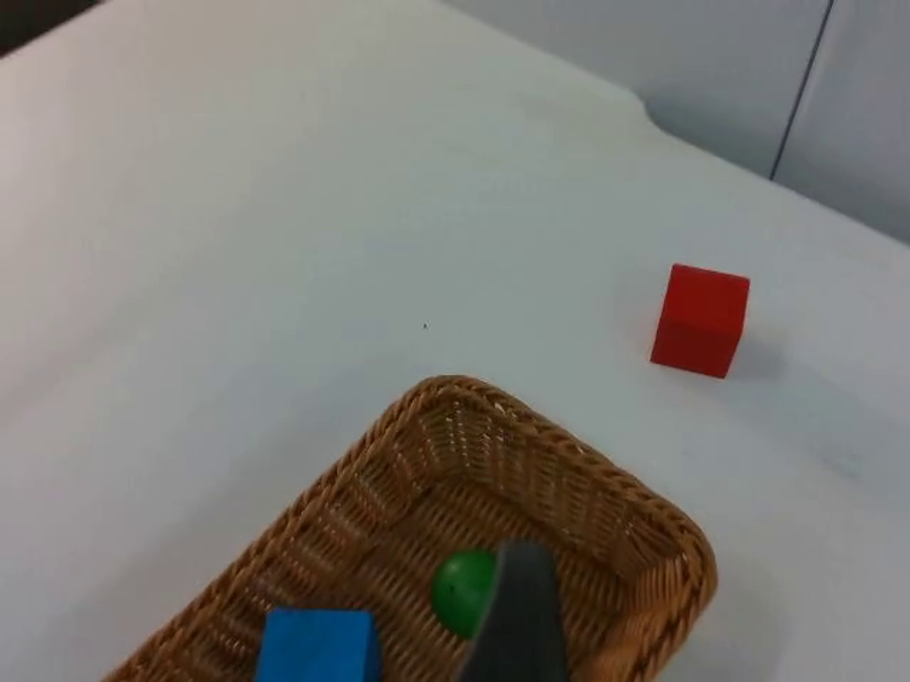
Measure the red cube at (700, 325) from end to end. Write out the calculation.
Actual span ~ 6.5 cm
Edge pixels: (690, 369), (713, 271)
Apparent span = sqrt((713 - 690)**2 + (369 - 271)**2) = 101 px
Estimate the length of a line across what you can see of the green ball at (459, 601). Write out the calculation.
Actual span ~ 4.2 cm
Edge pixels: (455, 633), (467, 551)
Apparent span = sqrt((467 - 455)**2 + (633 - 551)**2) = 83 px
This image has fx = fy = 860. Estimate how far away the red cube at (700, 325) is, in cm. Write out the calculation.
Depth = focal length * actual span / apparent span = 860 * 6.5 / 101 = 55.3 cm
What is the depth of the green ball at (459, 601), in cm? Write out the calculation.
Depth = focal length * actual span / apparent span = 860 * 4.2 / 83 = 43.5 cm
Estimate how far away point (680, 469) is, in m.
0.530
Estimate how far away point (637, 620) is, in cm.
44.3
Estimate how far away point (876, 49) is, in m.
0.596
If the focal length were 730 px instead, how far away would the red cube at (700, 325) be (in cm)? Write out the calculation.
Depth = focal length * actual span / apparent span = 730 * 6.5 / 101 = 47.0 cm
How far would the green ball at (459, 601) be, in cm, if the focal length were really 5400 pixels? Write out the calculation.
Depth = focal length * actual span / apparent span = 5400 * 4.2 / 83 = 273.3 cm
